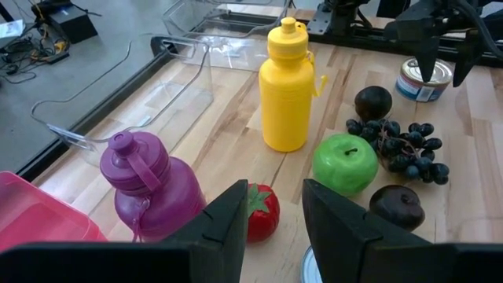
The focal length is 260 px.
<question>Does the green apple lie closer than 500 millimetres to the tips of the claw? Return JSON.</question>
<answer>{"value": true}</answer>
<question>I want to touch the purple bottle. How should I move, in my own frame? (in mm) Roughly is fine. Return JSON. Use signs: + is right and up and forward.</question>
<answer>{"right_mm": -84, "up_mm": -53, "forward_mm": 77}</answer>
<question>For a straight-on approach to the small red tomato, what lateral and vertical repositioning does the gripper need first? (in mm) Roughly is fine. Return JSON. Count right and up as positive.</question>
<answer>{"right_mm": 0, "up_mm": -102}</answer>
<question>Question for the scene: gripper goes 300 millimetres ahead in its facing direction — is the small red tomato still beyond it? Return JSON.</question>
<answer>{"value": false}</answer>
